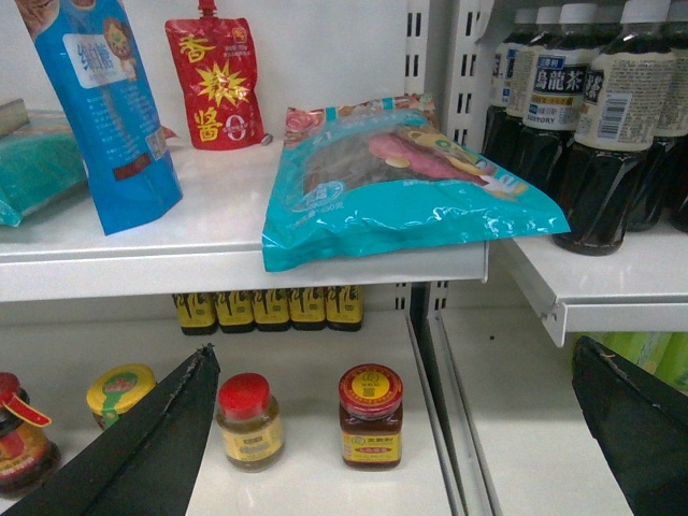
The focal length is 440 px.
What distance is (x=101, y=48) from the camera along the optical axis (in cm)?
32.2

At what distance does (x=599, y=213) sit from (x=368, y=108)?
1.074 ft

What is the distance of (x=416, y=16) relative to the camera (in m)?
0.564

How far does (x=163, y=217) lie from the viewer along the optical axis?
14.48 inches

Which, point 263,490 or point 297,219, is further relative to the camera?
point 263,490

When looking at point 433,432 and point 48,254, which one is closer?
point 48,254

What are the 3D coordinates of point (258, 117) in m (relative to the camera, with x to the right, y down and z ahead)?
(-0.123, -0.200, 0.569)

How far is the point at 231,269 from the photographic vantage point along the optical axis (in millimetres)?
316

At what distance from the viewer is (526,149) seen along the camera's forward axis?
0.462 m

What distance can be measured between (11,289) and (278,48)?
16.48 inches

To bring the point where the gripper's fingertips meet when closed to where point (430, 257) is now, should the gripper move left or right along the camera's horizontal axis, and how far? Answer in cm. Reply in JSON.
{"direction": "right", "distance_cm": 4.6}

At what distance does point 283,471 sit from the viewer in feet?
1.638

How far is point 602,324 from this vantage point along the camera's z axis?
0.355 metres

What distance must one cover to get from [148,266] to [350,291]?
1.312 ft

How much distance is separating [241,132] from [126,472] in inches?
21.59

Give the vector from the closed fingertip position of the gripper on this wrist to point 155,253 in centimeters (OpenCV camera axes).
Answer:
(-15.5, -3.4, 22.1)

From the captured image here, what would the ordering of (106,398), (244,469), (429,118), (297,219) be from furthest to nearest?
(429,118), (244,469), (106,398), (297,219)

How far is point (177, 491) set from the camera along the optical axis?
81 millimetres

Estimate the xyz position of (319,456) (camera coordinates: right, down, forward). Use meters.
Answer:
(-0.039, 0.225, 0.515)

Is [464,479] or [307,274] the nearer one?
[307,274]

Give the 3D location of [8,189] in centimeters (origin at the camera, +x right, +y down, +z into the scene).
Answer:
(-26.2, -6.0, 32.8)

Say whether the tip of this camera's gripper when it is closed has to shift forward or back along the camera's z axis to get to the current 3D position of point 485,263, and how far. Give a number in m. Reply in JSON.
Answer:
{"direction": "forward", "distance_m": 0.194}

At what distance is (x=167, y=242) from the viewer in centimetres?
32.4

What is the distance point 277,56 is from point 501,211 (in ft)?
1.367

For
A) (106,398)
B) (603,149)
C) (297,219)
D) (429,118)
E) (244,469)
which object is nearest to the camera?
(297,219)

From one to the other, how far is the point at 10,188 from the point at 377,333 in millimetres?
531

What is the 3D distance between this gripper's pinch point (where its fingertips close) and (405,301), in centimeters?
68.8
